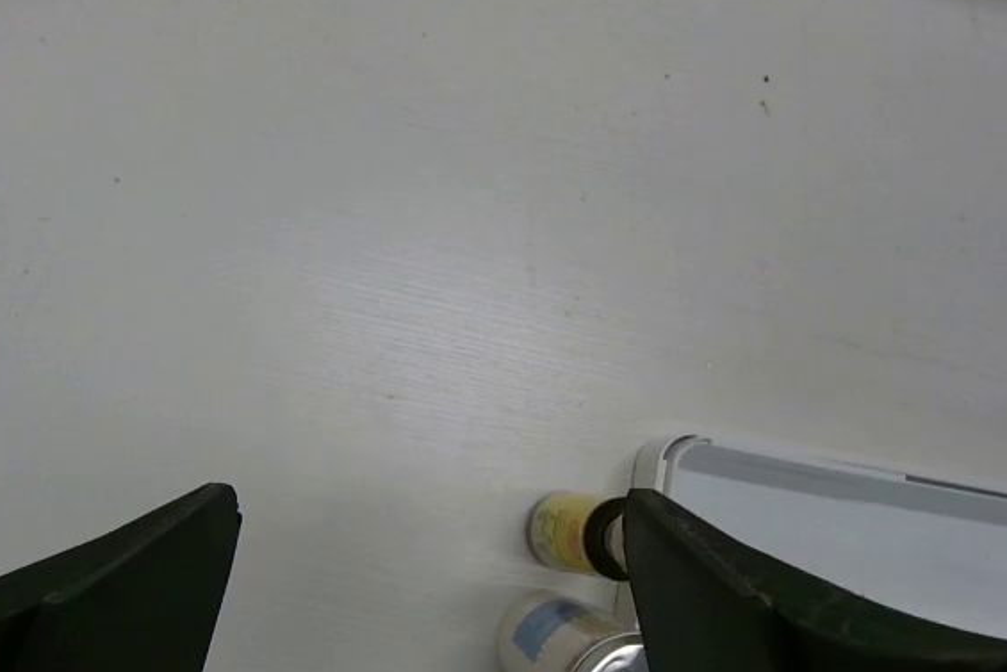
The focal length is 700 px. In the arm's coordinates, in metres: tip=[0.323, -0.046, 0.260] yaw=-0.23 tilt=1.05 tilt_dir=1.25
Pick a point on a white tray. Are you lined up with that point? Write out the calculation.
White tray: pixel (941, 551)
Going straight down, the gripper lands at: (378, 523)
Offset right in the picture ≈ 0.340 m
Offset up in the picture ≈ -0.017 m
Picture right, in the arm's axes = (cos(yaw), sin(yaw)) = (cos(-0.23), sin(-0.23)) = (0.974, -0.228)
Picture up, in the arm's axes = (-sin(yaw), cos(yaw)) = (0.228, 0.974)
Move = offset right × picture right + offset up × picture up = 0.340 × (0.974, -0.228) + (-0.017) × (0.228, 0.974) = (0.327, -0.094) m
Goal = tip + move = (0.323, -0.046) + (0.327, -0.094) = (0.650, -0.140) m
Distance to move = √(0.327² + (-0.094)²) = 0.340 m
Lined up (within 0.02 m)? 0.340 ≥ 0.02, so no
